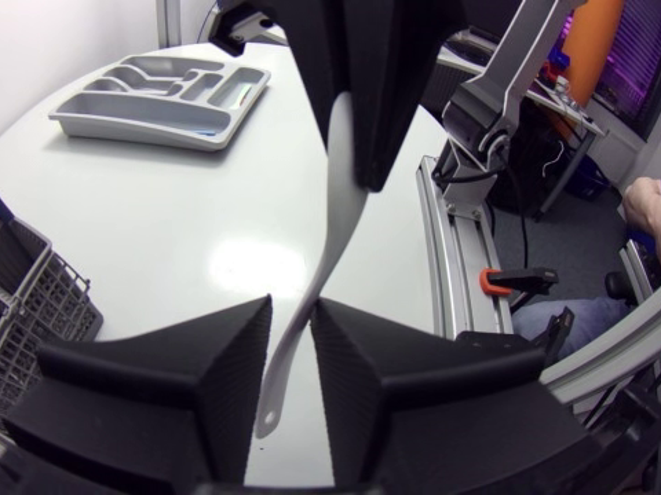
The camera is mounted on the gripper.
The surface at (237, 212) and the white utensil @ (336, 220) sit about 29.8 cm from each other.
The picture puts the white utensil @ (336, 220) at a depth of 8.3 cm.
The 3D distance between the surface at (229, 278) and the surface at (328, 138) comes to 25.1 cm.
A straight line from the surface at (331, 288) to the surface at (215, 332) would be 26.0 cm long.
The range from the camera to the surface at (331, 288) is 32.0 cm.
